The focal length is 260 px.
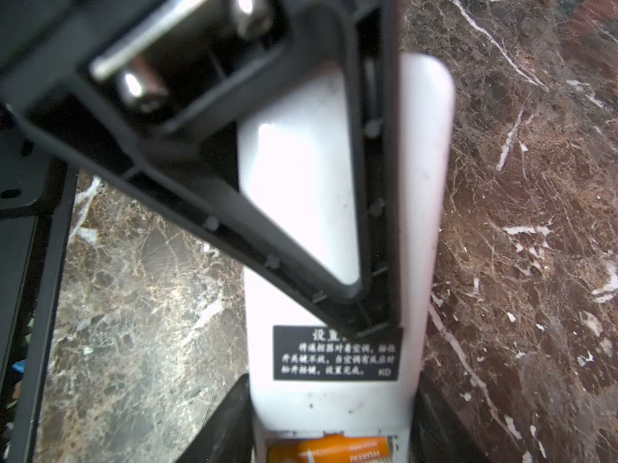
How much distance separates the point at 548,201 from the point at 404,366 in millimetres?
223

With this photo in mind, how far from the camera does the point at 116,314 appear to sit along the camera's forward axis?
16.0 cm

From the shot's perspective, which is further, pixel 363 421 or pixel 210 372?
pixel 210 372

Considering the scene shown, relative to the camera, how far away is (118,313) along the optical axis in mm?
160

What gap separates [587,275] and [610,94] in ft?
0.730

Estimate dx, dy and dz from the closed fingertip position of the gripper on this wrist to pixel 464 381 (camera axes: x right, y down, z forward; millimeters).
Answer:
(88, 31, 54)

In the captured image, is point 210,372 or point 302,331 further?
point 210,372

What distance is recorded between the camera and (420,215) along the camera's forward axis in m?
0.060

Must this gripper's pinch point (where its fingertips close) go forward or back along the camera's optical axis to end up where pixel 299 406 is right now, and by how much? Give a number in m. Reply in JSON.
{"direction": "back", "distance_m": 0.017}

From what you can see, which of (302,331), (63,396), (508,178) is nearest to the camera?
(302,331)

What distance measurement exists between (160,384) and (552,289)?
25.9 cm

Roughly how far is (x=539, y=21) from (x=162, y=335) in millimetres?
502

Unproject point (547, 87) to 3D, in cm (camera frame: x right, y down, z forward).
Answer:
(25.3, -14.3, 25.9)

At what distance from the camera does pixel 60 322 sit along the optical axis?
15.8cm

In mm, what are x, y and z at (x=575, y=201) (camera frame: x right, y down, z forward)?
(226, -24, 202)

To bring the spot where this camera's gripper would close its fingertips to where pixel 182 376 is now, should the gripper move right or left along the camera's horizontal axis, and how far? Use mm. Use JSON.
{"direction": "left", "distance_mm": 76}

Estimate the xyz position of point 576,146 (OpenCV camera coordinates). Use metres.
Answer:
(0.253, -0.075, 0.227)

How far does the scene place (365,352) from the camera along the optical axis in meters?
0.071

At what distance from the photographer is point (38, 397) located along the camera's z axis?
0.468ft

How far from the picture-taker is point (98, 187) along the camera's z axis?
0.637ft

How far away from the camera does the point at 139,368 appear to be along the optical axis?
5.84 inches

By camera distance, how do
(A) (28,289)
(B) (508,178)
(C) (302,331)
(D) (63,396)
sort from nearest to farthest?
(C) (302,331) < (D) (63,396) < (A) (28,289) < (B) (508,178)

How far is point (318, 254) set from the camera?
0.210ft

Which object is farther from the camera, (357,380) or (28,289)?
(28,289)

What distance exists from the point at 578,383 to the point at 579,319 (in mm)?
41

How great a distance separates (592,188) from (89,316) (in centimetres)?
38.6

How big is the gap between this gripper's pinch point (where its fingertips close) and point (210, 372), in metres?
0.085
